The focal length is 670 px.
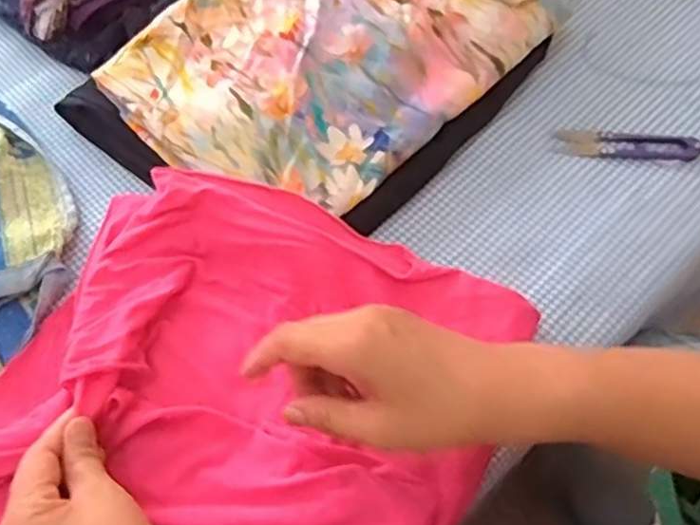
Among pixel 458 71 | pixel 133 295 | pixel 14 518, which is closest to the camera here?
pixel 14 518

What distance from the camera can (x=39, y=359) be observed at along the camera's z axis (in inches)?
16.26

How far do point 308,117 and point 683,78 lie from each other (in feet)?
0.987

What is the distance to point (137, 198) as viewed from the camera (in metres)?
0.469

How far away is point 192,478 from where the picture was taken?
1.228ft

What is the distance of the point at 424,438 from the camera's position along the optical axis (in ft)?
1.079

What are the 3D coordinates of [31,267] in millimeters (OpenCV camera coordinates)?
(-215, 3, 423)

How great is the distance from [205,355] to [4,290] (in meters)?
0.141

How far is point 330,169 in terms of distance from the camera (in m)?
0.465

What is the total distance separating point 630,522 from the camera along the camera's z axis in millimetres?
509

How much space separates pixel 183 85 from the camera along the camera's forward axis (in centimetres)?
47.4

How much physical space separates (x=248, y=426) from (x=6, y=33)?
41.4 cm

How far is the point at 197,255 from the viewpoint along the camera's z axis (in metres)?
0.446

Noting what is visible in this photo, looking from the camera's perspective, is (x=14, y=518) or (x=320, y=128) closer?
(x=14, y=518)

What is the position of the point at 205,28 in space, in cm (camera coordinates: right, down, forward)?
(-11.0, -17.7, 49.6)

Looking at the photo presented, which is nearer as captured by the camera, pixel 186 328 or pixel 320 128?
pixel 186 328

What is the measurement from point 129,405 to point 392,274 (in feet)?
0.610

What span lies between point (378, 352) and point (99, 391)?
16.7 cm

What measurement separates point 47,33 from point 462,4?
1.068 feet

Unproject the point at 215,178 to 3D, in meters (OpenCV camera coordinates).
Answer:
(-0.093, -0.057, 0.445)

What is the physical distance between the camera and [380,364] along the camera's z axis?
0.324 meters

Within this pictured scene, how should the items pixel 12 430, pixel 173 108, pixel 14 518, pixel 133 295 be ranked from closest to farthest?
pixel 14 518 < pixel 12 430 < pixel 133 295 < pixel 173 108

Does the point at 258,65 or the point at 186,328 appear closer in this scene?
the point at 186,328
